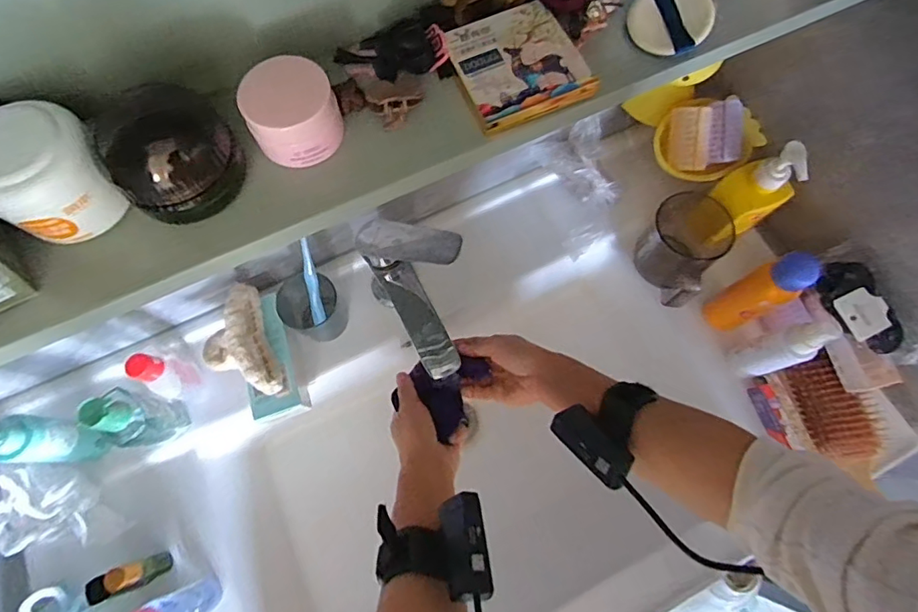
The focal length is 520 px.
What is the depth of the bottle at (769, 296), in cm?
55.1
